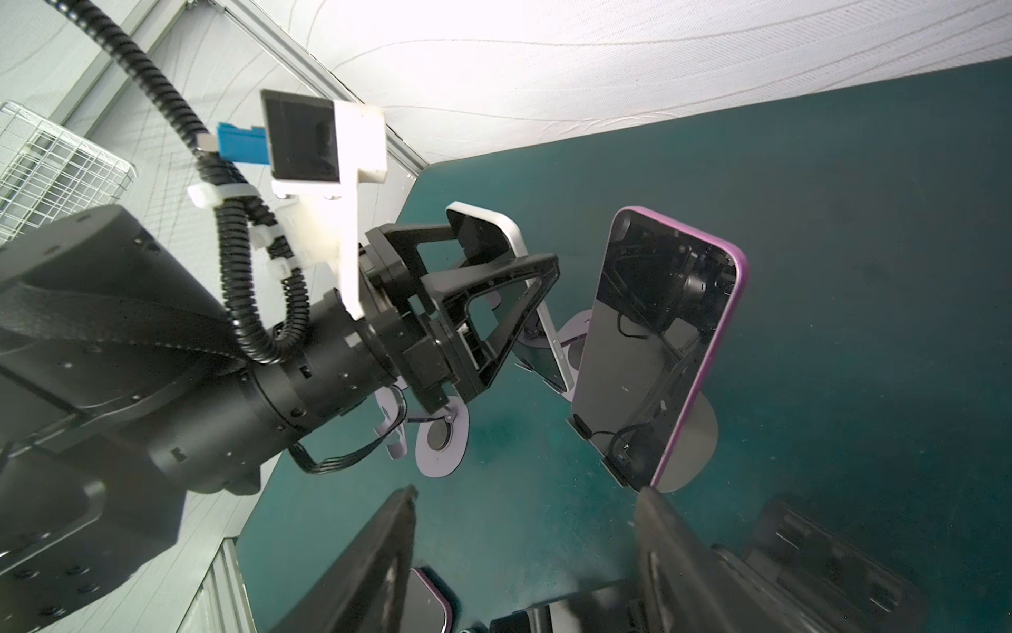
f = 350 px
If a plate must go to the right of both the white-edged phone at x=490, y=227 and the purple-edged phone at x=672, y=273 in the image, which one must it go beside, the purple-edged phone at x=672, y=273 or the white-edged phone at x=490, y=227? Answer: The purple-edged phone.
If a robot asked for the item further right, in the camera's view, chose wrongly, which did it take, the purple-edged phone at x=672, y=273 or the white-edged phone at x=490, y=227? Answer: The white-edged phone.
